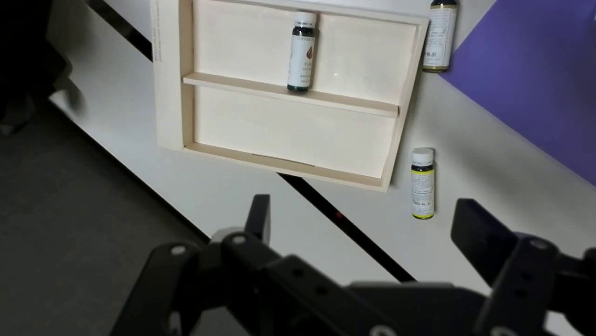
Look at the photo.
est. distance the yellow-banded bottle at pixel (423,191) to the white-capped bottle at pixel (301,58): 193 mm.
est. distance the purple mat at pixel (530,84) to the broad ledge at pixel (167,93): 385 mm.
required jaw opening for the yellow-banded bottle at pixel (423,191): 24 mm.
